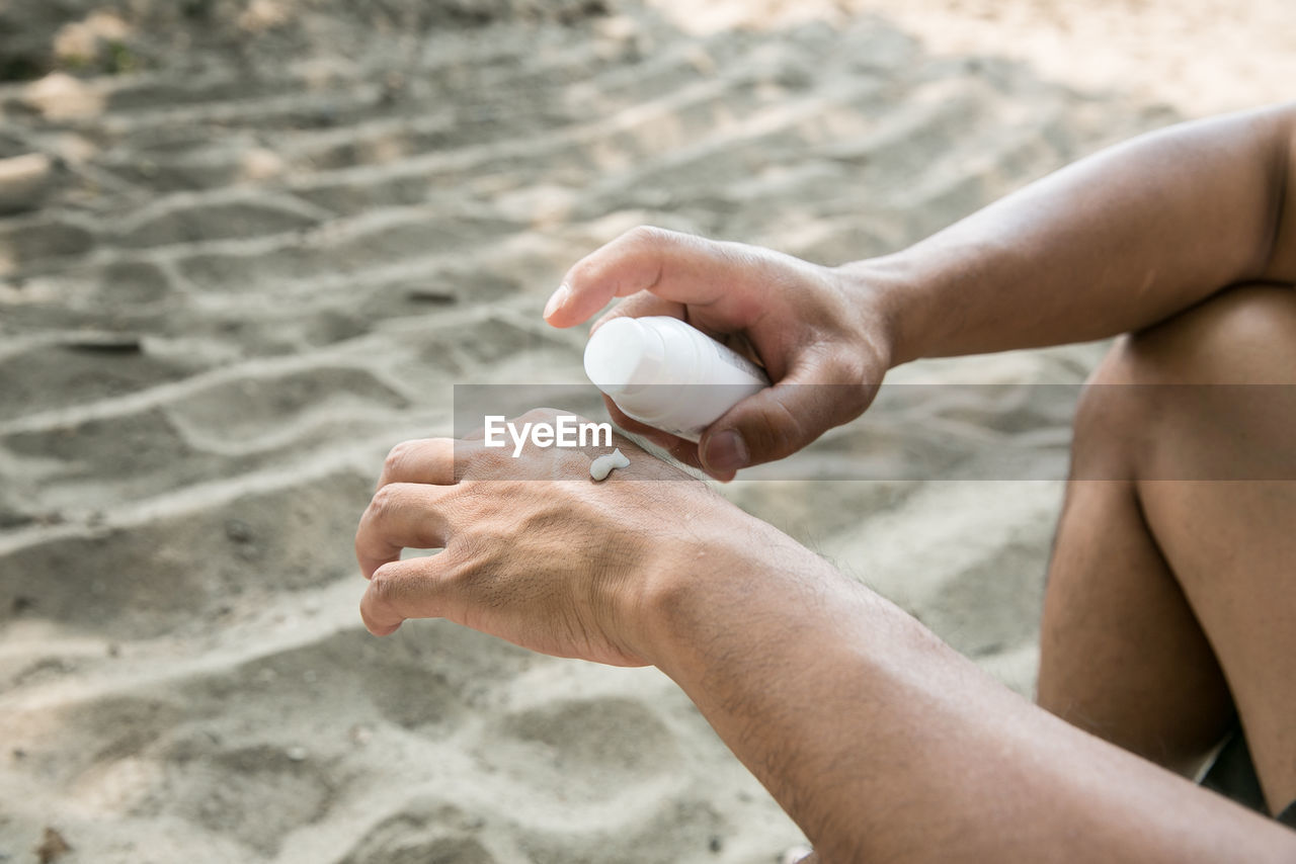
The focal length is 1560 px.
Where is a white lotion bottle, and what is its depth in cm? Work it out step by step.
Pixel: (669, 373)
Endpoints: (584, 350), (767, 386)
Span in the image = √((767 − 584)² + (386 − 350)²) = 187 px
Actual span ≈ 6.8 cm
Depth = focal length × actual span ÷ span in the image = 1560 × 6.8 ÷ 187 = 56.7 cm
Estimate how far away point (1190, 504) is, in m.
0.629
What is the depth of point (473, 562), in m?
0.550
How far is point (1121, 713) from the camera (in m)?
0.682
